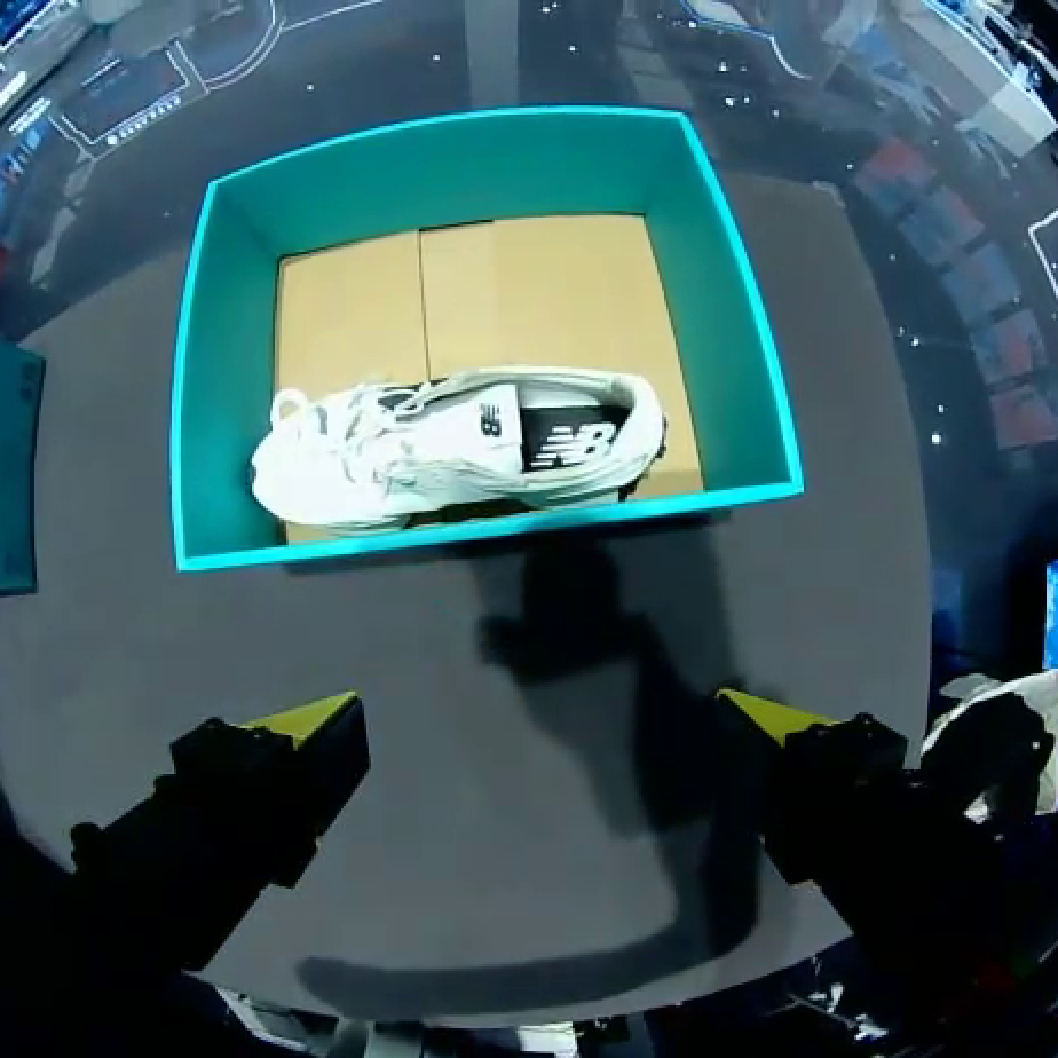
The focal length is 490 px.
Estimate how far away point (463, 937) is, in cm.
36.2
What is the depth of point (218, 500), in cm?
27.7
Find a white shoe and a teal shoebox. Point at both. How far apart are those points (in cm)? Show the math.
White shoe: pixel (449, 449), depth ≈ 27.5 cm
Teal shoebox: pixel (484, 129), depth ≈ 26.3 cm
Difference in the image plane ≈ 24.4 cm
Depth difference = 27.5 - 26.3 = 1.2 cm
Straight-line distance = √(difference in the image plane² + depth difference²) = √(24.4² + 1.2²) = 24.4 cm
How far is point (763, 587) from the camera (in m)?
0.388
